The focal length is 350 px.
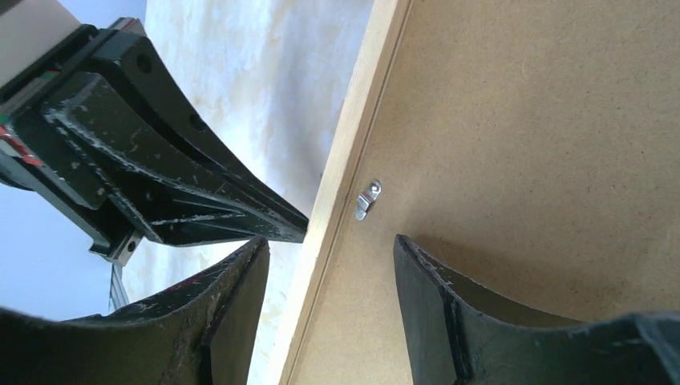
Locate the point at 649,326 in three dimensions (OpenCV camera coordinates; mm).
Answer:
(30, 13, 33)

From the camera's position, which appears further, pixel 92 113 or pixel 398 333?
pixel 398 333

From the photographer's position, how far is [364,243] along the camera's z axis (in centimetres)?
17.2

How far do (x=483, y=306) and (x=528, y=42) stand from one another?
3.60 inches

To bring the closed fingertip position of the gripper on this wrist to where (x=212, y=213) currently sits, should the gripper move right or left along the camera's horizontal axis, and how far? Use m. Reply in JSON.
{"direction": "left", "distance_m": 0.061}

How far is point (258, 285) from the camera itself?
12.9cm

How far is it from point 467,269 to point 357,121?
0.262 ft

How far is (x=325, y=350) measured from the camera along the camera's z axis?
0.197 metres

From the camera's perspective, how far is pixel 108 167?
0.143m

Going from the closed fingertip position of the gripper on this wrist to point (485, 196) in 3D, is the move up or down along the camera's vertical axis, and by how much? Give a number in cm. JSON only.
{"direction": "up", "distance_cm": 2.0}

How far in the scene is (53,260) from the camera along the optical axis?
61.2 centimetres

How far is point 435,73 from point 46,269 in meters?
0.756

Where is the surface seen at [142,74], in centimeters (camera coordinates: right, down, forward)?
(-8.1, -4.9, 14.0)

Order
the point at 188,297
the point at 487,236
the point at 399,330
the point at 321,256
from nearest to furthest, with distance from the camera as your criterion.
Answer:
1. the point at 188,297
2. the point at 487,236
3. the point at 399,330
4. the point at 321,256

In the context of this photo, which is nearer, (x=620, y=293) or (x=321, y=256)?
(x=620, y=293)

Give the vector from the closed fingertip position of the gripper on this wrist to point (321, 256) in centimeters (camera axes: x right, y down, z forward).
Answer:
(-0.6, 1.2, 3.6)

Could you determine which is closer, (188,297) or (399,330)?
(188,297)

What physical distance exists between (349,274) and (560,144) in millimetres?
112

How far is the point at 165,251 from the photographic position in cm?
43.9

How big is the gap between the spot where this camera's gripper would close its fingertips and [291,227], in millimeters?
40

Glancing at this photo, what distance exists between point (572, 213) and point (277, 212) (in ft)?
0.418

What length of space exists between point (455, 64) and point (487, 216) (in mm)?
60

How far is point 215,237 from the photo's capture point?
0.631 feet

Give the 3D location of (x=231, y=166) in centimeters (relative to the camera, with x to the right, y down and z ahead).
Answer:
(-5.4, -1.4, 17.0)

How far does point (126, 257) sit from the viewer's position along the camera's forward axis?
0.180m

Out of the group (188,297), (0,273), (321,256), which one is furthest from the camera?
(0,273)

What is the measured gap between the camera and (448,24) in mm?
137
